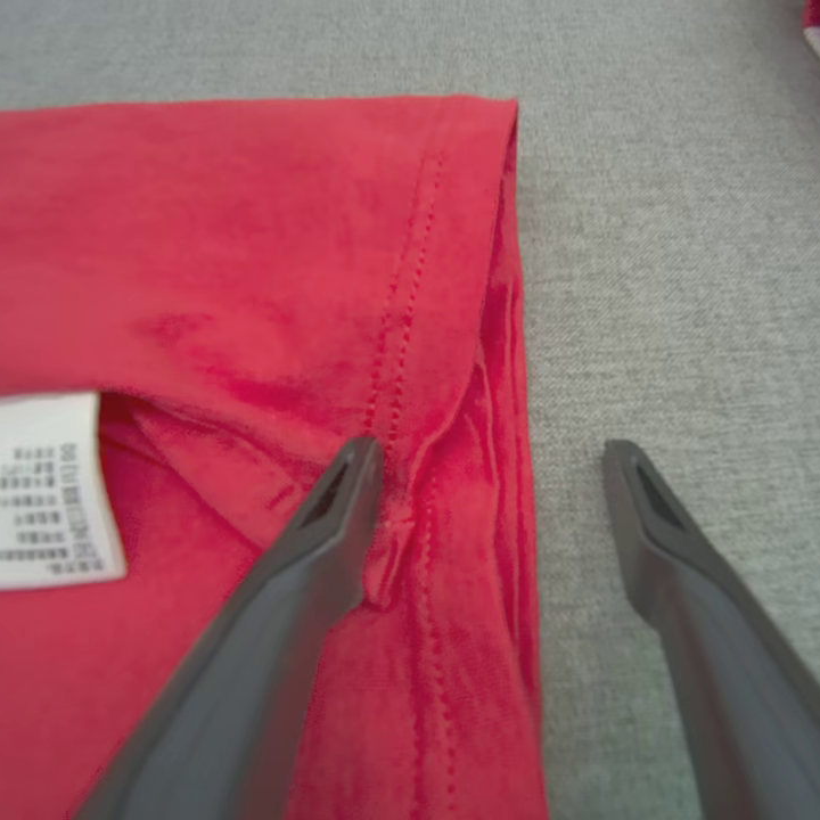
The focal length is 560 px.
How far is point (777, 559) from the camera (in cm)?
9.7
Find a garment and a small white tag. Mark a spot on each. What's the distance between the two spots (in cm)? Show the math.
Garment: at (236, 263), depth ≈ 11.5 cm
Small white tag: at (39, 527), depth ≈ 8.8 cm
Offset across the image ≈ 5.3 cm
Depth offset = 11.5 - 8.8 = 2.7 cm
Total distance = sqrt(offset across the image^2 + depth offset^2) = sqrt(5.3^2 + 2.7^2) = 5.9 cm
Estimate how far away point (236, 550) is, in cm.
9.4
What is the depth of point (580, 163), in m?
0.15
